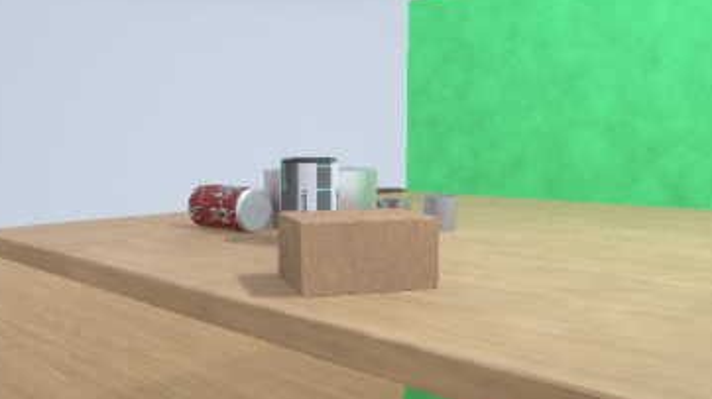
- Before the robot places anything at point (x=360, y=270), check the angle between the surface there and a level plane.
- 90°
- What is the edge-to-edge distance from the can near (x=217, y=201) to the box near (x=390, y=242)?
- 0.297 m
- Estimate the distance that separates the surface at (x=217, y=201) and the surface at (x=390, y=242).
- 0.439 m
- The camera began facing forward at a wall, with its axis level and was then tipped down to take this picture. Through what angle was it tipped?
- 5°
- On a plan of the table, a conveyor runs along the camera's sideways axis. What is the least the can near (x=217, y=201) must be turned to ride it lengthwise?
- 41°
